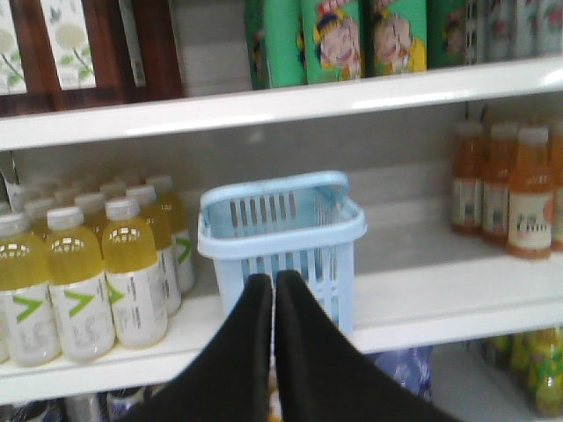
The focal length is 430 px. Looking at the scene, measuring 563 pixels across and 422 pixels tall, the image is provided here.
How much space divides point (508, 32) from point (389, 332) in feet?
1.756

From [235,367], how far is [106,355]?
0.546 meters

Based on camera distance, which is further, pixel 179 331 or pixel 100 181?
pixel 100 181

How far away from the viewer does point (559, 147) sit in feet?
2.234

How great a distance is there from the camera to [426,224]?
0.883m

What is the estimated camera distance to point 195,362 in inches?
2.98

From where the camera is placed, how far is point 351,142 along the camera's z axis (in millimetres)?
866

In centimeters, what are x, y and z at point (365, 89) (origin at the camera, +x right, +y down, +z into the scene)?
(10.5, -11.6, 48.7)

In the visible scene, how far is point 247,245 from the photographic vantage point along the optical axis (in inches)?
18.11

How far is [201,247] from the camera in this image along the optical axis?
1.569 ft

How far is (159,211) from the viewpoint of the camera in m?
0.616

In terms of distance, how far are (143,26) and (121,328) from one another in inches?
18.03

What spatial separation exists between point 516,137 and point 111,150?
70.6 centimetres

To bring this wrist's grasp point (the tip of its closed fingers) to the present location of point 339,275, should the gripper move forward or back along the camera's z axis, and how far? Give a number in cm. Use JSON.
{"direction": "forward", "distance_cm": 38.1}

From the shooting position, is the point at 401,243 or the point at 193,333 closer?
the point at 193,333

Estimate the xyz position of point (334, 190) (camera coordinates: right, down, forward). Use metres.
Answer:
(0.086, -0.004, 0.592)

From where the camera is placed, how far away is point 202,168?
2.793ft

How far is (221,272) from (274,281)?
0.243 ft

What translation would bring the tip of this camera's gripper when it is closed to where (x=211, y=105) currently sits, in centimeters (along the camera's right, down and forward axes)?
(-6.5, -12.5, 35.5)

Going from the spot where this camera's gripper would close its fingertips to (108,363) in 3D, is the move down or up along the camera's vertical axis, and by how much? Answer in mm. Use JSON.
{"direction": "down", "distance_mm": 179}

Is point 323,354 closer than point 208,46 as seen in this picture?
Yes

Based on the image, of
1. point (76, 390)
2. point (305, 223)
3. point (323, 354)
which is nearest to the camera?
point (323, 354)

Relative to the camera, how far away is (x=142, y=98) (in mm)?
675

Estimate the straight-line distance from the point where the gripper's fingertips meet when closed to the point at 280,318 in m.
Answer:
0.020

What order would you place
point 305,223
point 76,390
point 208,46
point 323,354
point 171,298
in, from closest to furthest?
point 323,354 → point 76,390 → point 171,298 → point 305,223 → point 208,46

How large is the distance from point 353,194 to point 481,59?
342mm

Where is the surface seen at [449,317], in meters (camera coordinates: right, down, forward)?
(0.231, 0.162, 0.567)
